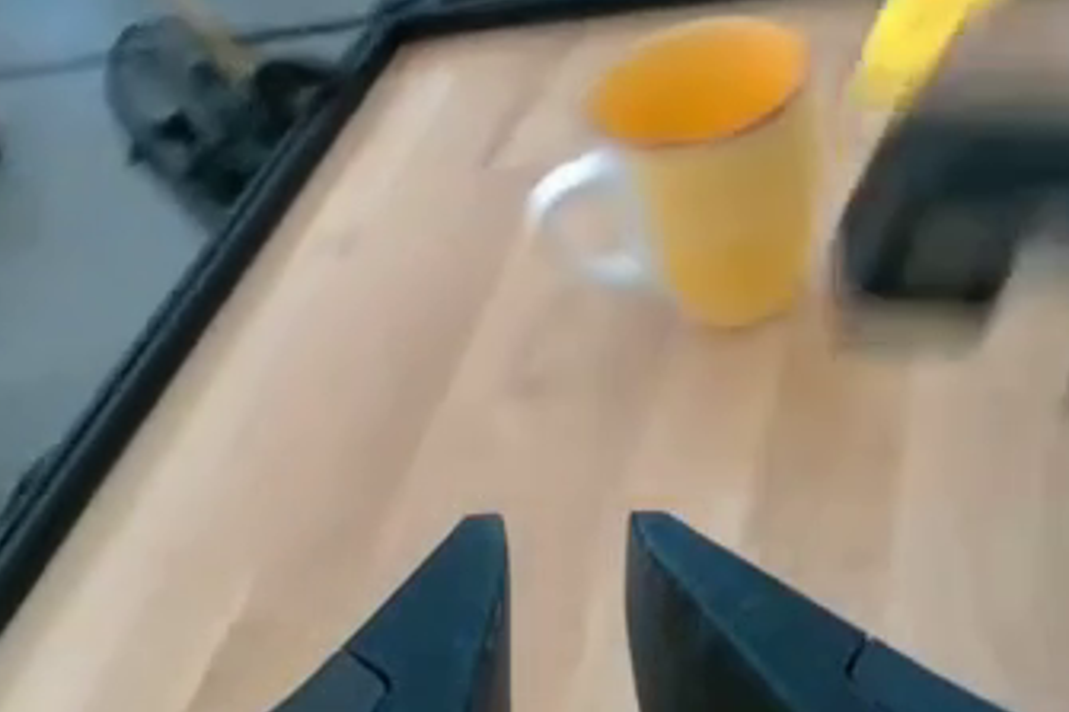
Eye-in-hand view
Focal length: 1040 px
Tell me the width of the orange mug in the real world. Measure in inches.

3.5 in

